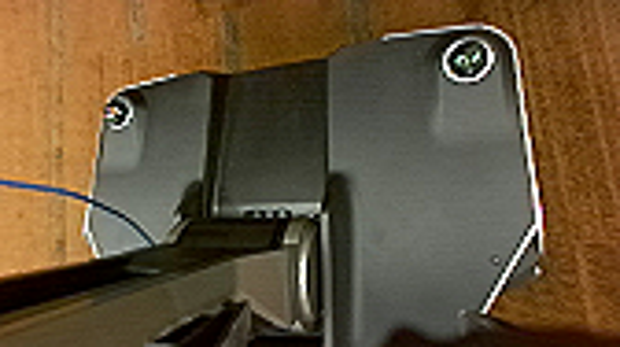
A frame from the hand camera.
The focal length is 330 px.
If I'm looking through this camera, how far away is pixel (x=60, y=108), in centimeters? The depth is 96.8 centimeters.
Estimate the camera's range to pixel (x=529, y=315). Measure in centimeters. Somewhere near 57.9 centimeters.
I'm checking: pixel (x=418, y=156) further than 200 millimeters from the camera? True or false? True.
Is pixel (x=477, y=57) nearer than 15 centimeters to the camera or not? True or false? False.
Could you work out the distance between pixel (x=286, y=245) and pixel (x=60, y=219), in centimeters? roughly 90.1 centimeters
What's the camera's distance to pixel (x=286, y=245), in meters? It's 0.328 meters away.
